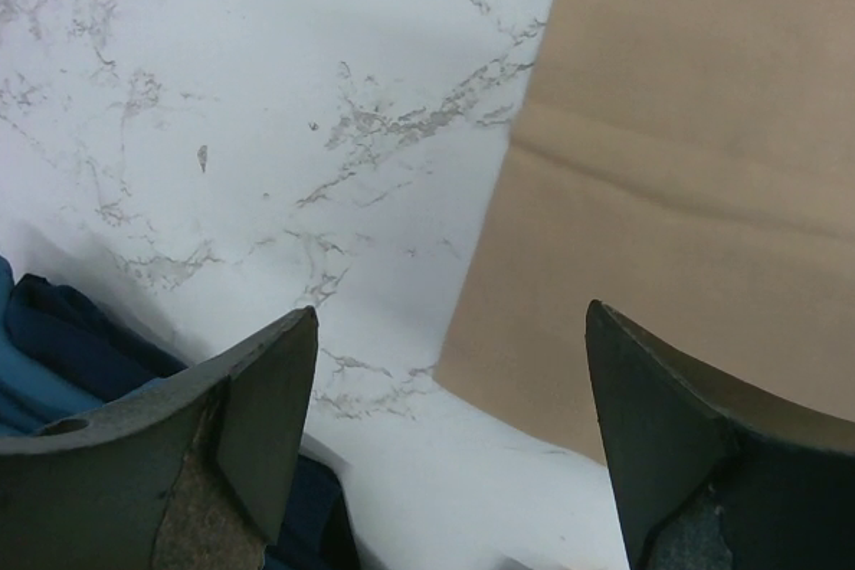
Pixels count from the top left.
From the jaws, how far left or right is the tan cloth located at (704, 177) (cm)?
It's 7.6 centimeters right.

Along the tool's pointing axis, how far past the tip is the tan cloth located at (704, 177) (cm)?
4.3 centimeters ahead.

